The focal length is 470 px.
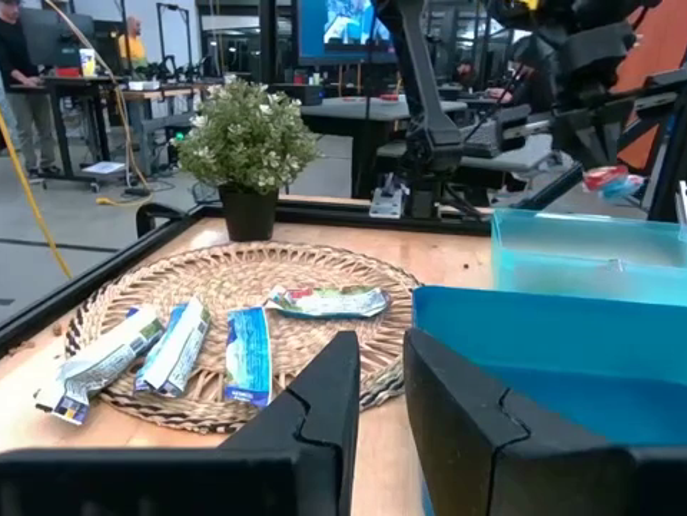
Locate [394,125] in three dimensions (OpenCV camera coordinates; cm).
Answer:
(12.1, -31.7, 111.7)

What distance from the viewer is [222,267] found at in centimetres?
58.1

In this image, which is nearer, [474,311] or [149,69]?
[474,311]

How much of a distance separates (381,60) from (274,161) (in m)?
0.704

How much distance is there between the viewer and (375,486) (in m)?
0.289

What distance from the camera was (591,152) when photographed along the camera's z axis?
1.528 feet

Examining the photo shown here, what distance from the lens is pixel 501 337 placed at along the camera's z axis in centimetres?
39.2

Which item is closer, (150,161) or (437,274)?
(437,274)

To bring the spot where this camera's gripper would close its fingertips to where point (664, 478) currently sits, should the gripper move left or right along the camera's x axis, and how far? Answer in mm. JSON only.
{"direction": "right", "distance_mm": 17}

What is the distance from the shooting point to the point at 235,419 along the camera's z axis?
12.97 inches

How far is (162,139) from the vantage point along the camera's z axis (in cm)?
463.4

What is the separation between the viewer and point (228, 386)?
324mm

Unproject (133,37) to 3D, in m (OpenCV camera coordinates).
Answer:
(-1.810, -1.895, 3.951)

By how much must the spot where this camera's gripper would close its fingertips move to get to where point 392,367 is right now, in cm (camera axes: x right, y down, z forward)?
(3.4, 7.3, 28.6)

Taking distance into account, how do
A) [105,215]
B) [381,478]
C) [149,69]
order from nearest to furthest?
[381,478]
[105,215]
[149,69]

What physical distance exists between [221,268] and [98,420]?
0.270 meters

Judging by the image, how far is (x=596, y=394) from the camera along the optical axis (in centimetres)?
37.2

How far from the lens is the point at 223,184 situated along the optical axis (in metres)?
0.625

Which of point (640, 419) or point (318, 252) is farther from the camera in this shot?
point (318, 252)

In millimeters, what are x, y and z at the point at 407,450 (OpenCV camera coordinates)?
(44, 133, 318)

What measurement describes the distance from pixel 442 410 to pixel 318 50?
1.173 metres

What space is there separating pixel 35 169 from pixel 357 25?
13.004 feet

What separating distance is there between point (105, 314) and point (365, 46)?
37.43 inches

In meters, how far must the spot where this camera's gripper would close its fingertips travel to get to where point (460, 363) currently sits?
0.028

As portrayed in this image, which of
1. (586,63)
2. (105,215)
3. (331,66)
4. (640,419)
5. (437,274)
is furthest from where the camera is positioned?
(105,215)

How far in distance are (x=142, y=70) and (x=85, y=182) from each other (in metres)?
1.158

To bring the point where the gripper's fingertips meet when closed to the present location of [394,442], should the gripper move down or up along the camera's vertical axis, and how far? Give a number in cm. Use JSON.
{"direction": "down", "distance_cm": 10.9}
